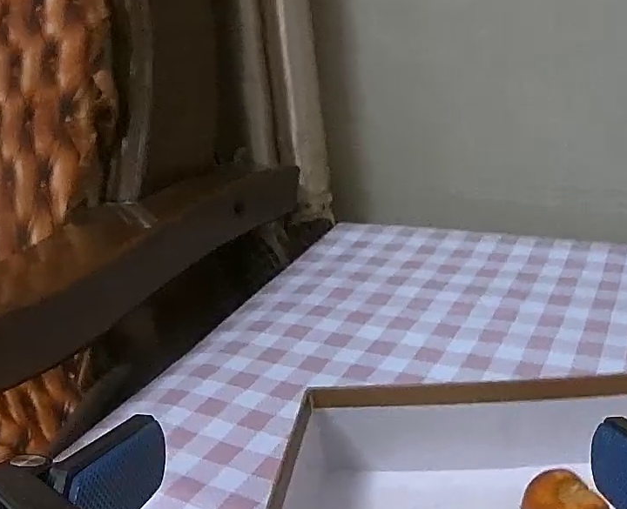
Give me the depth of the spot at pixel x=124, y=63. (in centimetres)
Its depth is about 49.2 cm.
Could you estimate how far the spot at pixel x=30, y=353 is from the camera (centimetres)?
34.3 cm, roughly.
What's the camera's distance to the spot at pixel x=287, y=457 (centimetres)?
The spot at pixel x=287, y=457 sits about 23.4 cm away.
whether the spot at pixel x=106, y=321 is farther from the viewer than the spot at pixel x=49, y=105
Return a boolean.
false
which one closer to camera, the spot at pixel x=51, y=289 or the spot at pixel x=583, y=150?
It's the spot at pixel x=51, y=289.
